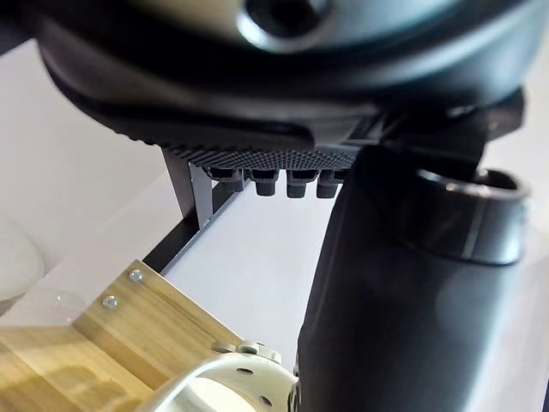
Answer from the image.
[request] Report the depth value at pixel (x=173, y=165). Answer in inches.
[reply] 4.6 inches
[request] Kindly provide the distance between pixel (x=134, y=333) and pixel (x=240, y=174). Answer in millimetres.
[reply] 166 millimetres
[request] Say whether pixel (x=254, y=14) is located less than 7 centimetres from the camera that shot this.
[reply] Yes
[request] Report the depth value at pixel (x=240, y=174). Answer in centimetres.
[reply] 11.4 centimetres
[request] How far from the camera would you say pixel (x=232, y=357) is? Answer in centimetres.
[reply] 12.8 centimetres
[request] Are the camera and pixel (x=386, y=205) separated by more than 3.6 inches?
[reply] No
